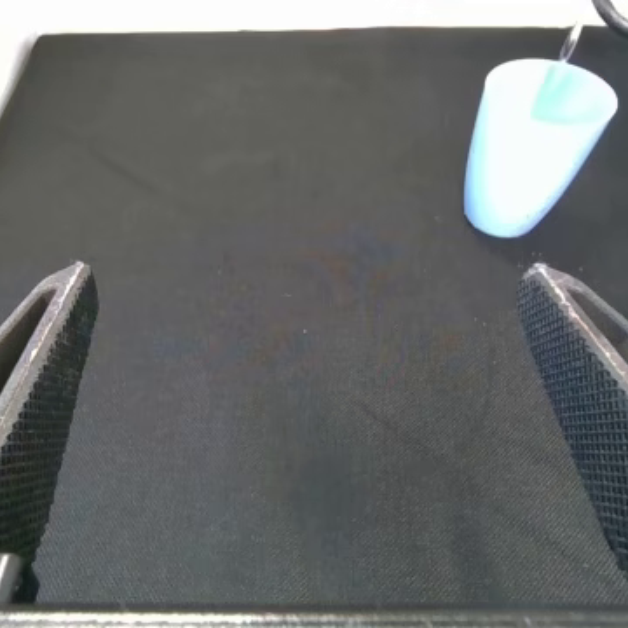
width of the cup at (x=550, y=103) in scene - 7.4 centimeters
